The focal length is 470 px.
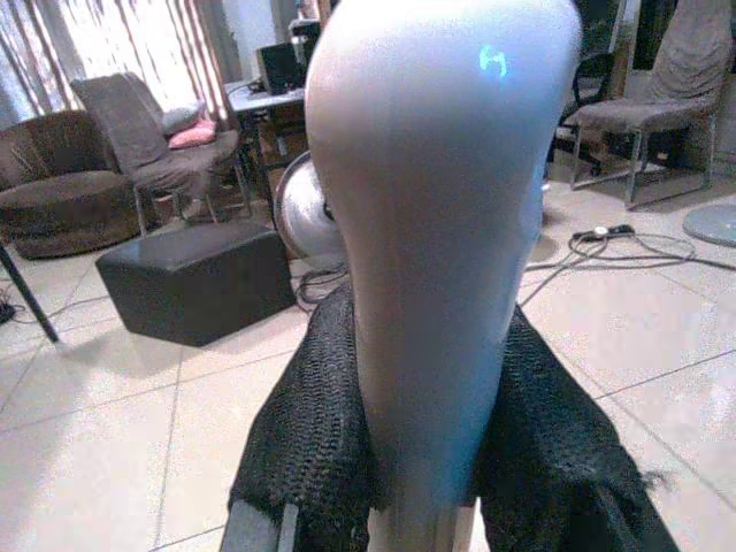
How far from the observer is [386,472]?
0.205 feet

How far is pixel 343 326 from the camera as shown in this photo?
0.232 ft

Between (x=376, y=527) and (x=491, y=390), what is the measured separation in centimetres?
3.0

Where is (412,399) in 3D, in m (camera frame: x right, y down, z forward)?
(0.005, 0.015, 0.059)

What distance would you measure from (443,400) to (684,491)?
1.03 metres

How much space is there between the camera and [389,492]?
6.4cm

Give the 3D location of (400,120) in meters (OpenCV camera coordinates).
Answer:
(0.004, -0.020, 0.060)

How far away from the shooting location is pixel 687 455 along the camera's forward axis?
0.90m

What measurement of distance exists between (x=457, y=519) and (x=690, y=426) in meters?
1.11

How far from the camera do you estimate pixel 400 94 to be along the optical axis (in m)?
0.06

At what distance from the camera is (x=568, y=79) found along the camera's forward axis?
2.61 inches

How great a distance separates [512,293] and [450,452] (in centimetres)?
2.3

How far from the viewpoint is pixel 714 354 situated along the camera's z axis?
43.38 inches

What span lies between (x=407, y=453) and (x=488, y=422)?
12 mm

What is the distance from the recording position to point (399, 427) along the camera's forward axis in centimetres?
6.0

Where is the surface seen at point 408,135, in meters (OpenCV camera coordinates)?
(0.005, -0.019, 0.061)

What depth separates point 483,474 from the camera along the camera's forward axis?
68 mm
